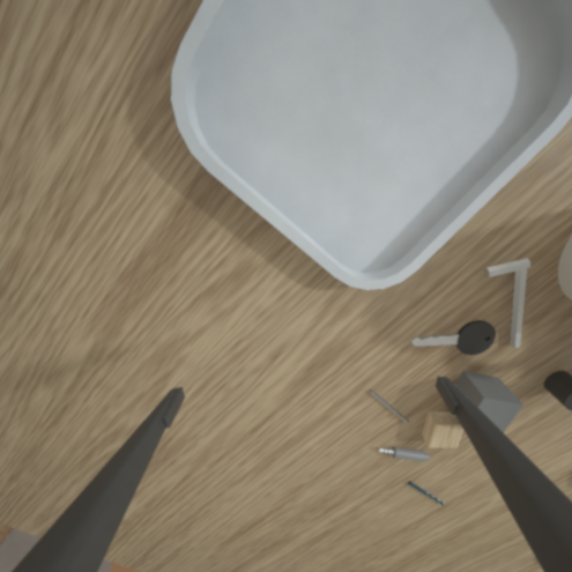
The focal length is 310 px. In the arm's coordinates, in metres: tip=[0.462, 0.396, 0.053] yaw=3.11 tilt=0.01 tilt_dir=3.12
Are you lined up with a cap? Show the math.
Cap: at (569, 391)
Where the gripper would land: (307, 289)
Error right in the image: about 0.188 m
Error up in the image: about -0.078 m
Image right, in the arm's axes = (cos(yaw), sin(yaw)) = (cos(3.11), sin(3.11)) = (-1.000, 0.032)
Image up, in the arm's axes = (-sin(yaw), cos(yaw)) = (-0.032, -1.000)
Move = error right * image right + error up * image up = 0.188 * (-1.000, 0.032) + (-0.078) * (-0.032, -1.000) = (-0.186, 0.084) m
Goal = tip + move = (0.462, 0.396) + (-0.186, 0.084) = (0.276, 0.480) m
Length of the move = sqrt((-0.186)^2 + 0.084^2) = 0.204 m
Lined up (within 0.02 m)? 0.204 >= 0.02, so no
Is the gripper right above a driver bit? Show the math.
Driver bit: at (388, 406)
Where the gripper would land: (307, 289)
Error right in the image: about 0.062 m
Error up in the image: about -0.100 m
Image right, in the arm's axes = (cos(yaw), sin(yaw)) = (cos(3.11), sin(3.11)) = (-1.000, 0.032)
Image up, in the arm's axes = (-sin(yaw), cos(yaw)) = (-0.032, -1.000)
Move = error right * image right + error up * image up = 0.062 * (-1.000, 0.032) + (-0.100) * (-0.032, -1.000) = (-0.059, 0.102) m
Goal = tip + move = (0.462, 0.396) + (-0.059, 0.102) = (0.403, 0.498) m
Length of the move = sqrt((-0.059)^2 + 0.102^2) = 0.118 m
Lined up (within 0.02 m)? 0.118 >= 0.02, so no
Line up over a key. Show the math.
Key: at (463, 339)
Where the gripper would land: (307, 289)
Error right in the image: about 0.110 m
Error up in the image: about -0.041 m
Image right, in the arm's axes = (cos(yaw), sin(yaw)) = (cos(3.11), sin(3.11)) = (-1.000, 0.032)
Image up, in the arm's axes = (-sin(yaw), cos(yaw)) = (-0.032, -1.000)
Move = error right * image right + error up * image up = 0.110 * (-1.000, 0.032) + (-0.041) * (-0.032, -1.000) = (-0.109, 0.045) m
Goal = tip + move = (0.462, 0.396) + (-0.109, 0.045) = (0.353, 0.441) m
Length of the move = sqrt((-0.109)^2 + 0.045^2) = 0.118 m
Already lined up (within 0.02 m)? 0.118 >= 0.02, so no
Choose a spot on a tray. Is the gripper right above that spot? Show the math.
Tray: at (378, 113)
Where the gripper would land: (307, 289)
Error right in the image: about 0.039 m
Error up in the image: about 0.093 m
Image right, in the arm's axes = (cos(yaw), sin(yaw)) = (cos(3.11), sin(3.11)) = (-1.000, 0.032)
Image up, in the arm's axes = (-sin(yaw), cos(yaw)) = (-0.032, -1.000)
Move = error right * image right + error up * image up = 0.039 * (-1.000, 0.032) + 0.093 * (-0.032, -1.000) = (-0.042, -0.092) m
Goal = tip + move = (0.462, 0.396) + (-0.042, -0.092) = (0.420, 0.304) m
Length of the move = sqrt((-0.042)^2 + (-0.092)^2) = 0.101 m
Lined up (within 0.02 m)? 0.101 >= 0.02, so no
